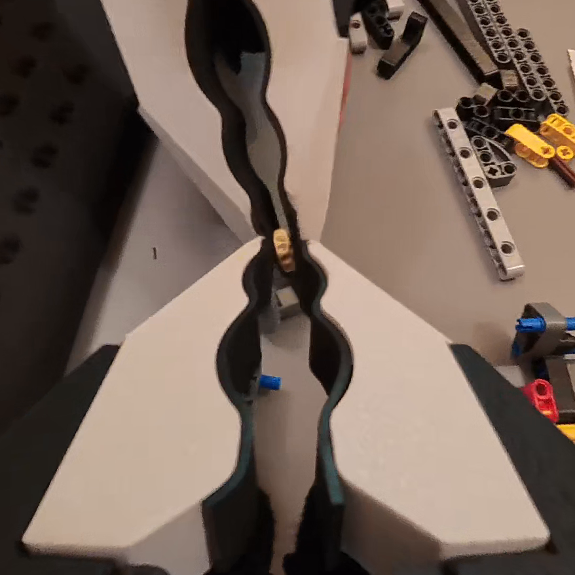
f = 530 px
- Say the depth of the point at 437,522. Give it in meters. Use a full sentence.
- The distance from the camera to the point at 437,522 is 0.065m.
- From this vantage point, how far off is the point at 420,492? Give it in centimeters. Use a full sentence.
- Measured from the camera, the point at 420,492 is 6.9cm away.
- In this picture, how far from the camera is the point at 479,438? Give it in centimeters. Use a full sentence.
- Seen from the camera, the point at 479,438 lies at a depth of 7.7cm.
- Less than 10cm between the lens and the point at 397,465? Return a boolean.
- true
